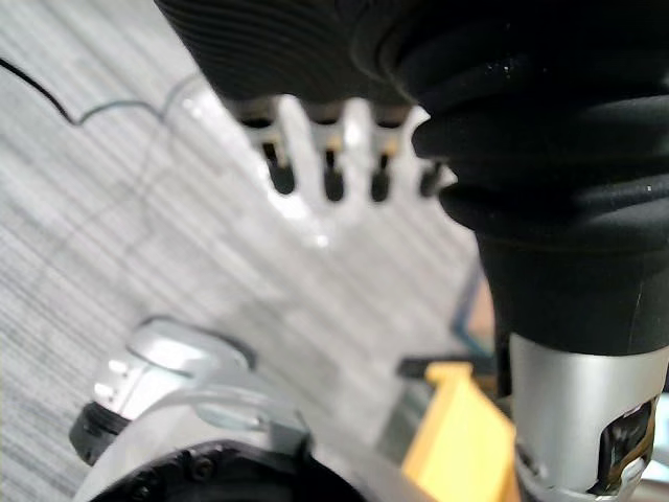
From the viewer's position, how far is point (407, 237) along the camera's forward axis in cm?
76.3

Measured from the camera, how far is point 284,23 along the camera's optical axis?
2.78 inches

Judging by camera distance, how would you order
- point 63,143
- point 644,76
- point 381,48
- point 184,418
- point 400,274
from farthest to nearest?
point 400,274, point 63,143, point 184,418, point 381,48, point 644,76

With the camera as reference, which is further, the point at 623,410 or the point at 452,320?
the point at 452,320

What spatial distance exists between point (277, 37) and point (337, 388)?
0.578 meters

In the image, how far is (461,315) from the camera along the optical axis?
73.4 cm

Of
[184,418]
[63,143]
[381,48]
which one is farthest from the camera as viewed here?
[63,143]

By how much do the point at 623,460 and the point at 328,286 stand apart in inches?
21.97

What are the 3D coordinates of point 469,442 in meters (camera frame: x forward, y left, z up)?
(0.467, -0.185, -0.271)

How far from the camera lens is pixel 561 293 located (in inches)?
2.53

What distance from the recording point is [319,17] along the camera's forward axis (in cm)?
6.8

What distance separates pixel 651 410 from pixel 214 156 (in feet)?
2.093

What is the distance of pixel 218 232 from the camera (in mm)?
549

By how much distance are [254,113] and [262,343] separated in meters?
0.477

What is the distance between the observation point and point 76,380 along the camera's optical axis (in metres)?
0.410

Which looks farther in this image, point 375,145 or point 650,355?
point 375,145

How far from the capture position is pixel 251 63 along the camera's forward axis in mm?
83

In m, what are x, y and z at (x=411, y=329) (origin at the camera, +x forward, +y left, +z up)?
(0.692, -0.147, -0.155)

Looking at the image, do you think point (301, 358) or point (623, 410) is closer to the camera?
point (623, 410)

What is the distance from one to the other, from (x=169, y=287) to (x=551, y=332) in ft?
1.728

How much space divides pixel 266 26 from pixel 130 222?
0.522 metres

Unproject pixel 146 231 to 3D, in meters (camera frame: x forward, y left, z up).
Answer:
(0.496, 0.310, 0.044)

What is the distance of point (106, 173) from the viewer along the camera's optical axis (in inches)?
19.32
